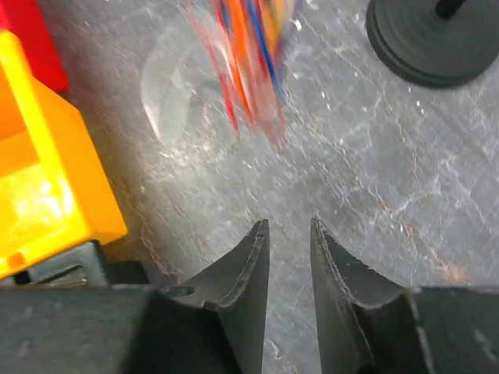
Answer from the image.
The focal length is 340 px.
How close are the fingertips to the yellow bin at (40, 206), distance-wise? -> 19.4 centimeters.
